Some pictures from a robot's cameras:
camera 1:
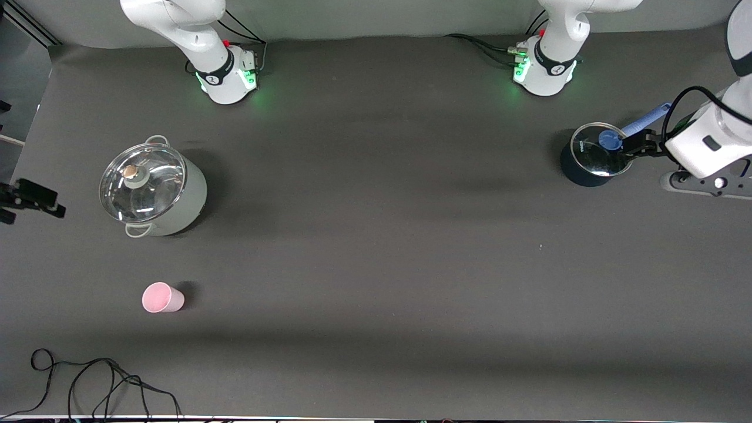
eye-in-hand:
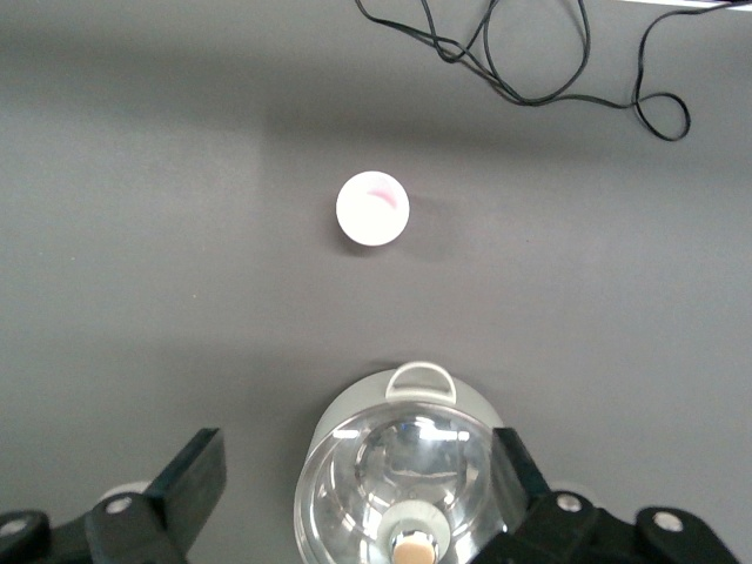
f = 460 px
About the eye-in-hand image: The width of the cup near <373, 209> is 8.4 cm.
